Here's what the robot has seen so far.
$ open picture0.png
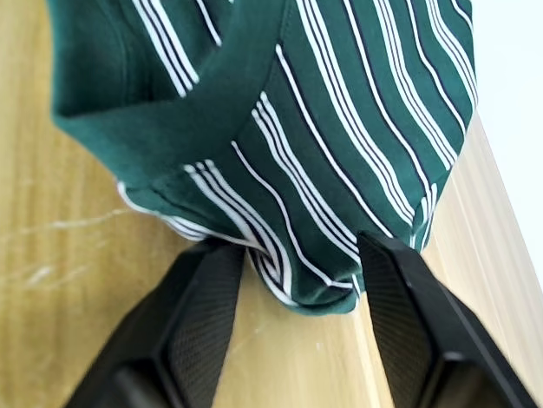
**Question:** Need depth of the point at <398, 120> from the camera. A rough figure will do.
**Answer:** 0.16 metres

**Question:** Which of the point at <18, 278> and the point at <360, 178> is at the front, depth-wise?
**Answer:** The point at <18, 278>

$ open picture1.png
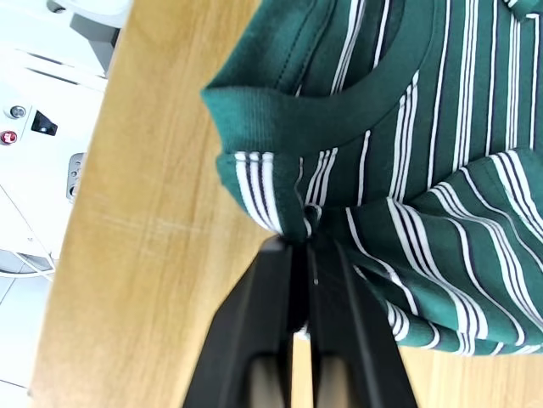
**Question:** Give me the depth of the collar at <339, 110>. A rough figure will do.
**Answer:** 0.11 metres

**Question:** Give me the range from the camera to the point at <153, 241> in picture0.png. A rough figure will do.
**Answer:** 0.09 metres

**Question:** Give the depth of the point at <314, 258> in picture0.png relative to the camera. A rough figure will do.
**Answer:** 0.11 metres

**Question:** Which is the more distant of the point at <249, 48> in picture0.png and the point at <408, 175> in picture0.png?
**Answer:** The point at <408, 175> in picture0.png

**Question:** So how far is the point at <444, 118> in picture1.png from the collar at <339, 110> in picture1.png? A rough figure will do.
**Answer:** 0.07 metres

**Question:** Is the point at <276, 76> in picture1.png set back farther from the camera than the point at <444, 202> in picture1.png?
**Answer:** Nope

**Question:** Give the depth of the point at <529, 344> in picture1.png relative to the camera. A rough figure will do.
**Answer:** 0.12 metres

